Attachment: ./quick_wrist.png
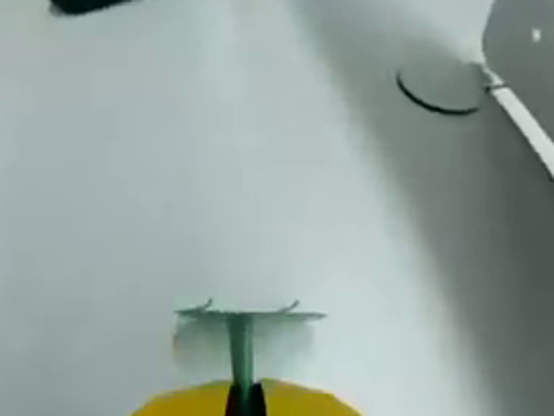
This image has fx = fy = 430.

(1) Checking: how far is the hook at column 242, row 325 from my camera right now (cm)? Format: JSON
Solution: {"estimate_cm": 13.3}
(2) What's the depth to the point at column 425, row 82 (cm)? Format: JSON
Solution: {"estimate_cm": 21.6}
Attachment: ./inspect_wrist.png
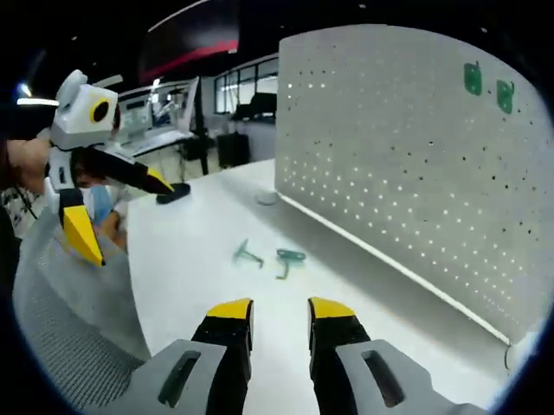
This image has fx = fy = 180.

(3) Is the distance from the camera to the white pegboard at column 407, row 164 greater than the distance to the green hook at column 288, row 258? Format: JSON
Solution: {"estimate": false}
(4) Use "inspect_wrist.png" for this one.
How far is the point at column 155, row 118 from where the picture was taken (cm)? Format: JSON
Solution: {"estimate_cm": 345.2}
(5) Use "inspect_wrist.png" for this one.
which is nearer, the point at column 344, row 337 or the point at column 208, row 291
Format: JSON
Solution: {"estimate": "point at column 344, row 337"}
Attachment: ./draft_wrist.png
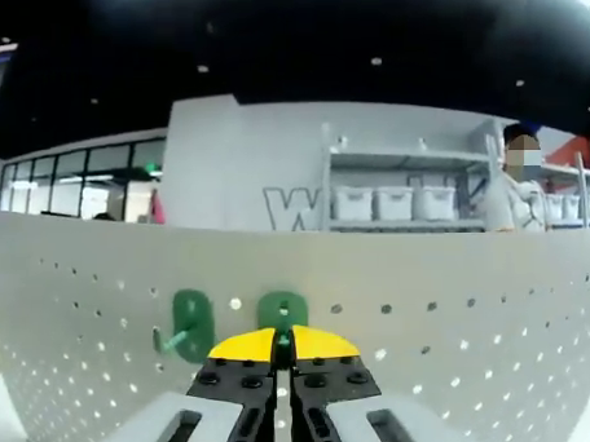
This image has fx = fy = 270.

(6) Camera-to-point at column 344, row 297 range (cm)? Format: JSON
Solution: {"estimate_cm": 13.3}
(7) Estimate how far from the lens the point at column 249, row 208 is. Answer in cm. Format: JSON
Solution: {"estimate_cm": 272.6}
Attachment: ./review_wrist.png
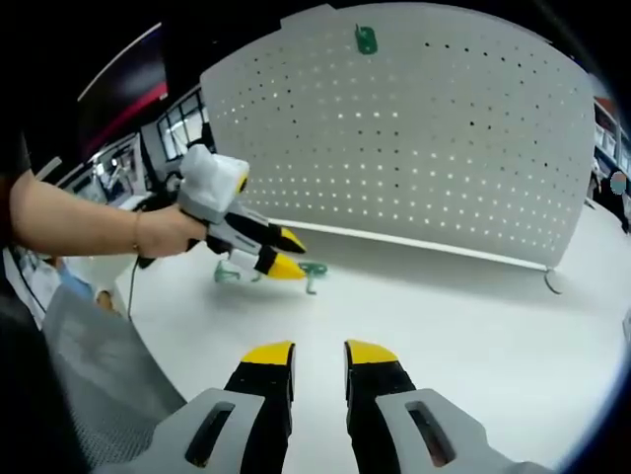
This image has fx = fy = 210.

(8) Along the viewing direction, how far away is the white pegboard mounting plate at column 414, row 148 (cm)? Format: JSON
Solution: {"estimate_cm": 23.5}
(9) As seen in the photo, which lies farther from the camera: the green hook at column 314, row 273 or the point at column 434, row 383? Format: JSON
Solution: {"estimate": "green hook at column 314, row 273"}
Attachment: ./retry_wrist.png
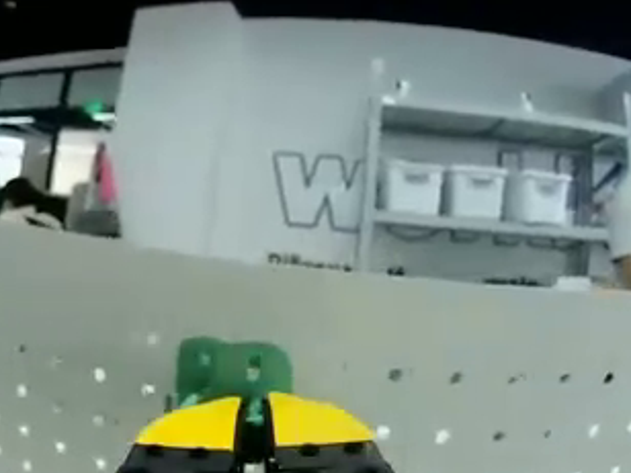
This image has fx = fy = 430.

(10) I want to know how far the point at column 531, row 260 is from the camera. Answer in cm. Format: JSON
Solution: {"estimate_cm": 233.7}
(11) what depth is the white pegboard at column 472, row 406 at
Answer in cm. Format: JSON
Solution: {"estimate_cm": 16.3}
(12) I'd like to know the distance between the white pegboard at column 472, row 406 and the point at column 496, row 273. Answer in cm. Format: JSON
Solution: {"estimate_cm": 241.5}
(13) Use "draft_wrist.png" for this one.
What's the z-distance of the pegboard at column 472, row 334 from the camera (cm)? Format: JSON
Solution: {"estimate_cm": 12.4}
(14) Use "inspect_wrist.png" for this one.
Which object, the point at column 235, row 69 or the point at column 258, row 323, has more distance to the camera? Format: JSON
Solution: {"estimate": "point at column 235, row 69"}
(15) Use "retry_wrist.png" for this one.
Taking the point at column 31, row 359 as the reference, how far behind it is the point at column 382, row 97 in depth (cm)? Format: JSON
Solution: {"estimate_cm": 185.0}
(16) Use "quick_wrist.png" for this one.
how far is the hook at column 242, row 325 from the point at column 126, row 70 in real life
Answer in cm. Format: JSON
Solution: {"estimate_cm": 16.3}
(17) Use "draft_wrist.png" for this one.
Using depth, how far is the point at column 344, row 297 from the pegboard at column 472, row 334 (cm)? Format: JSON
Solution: {"estimate_cm": 8.3}
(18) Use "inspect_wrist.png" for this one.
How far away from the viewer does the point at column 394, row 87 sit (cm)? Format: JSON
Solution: {"estimate_cm": 16.3}
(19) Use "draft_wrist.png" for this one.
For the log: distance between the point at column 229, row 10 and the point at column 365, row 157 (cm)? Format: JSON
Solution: {"estimate_cm": 162.0}
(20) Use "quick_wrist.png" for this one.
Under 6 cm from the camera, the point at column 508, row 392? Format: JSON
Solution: {"estimate": false}
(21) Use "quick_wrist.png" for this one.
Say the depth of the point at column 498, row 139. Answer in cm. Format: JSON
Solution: {"estimate_cm": 19.2}
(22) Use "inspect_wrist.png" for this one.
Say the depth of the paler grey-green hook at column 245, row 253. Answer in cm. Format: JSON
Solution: {"estimate_cm": 27.8}
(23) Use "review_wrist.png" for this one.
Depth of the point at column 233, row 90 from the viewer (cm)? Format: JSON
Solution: {"estimate_cm": 28.2}
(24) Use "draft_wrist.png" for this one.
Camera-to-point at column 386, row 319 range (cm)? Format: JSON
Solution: {"estimate_cm": 13.0}
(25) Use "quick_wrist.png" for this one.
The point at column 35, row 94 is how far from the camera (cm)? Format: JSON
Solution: {"estimate_cm": 21.2}
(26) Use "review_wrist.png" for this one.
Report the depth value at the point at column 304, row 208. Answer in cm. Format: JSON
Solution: {"estimate_cm": 38.6}
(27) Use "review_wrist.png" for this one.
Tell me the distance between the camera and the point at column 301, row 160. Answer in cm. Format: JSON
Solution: {"estimate_cm": 32.4}
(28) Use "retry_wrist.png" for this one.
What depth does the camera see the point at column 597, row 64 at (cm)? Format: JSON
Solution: {"estimate_cm": 245.6}
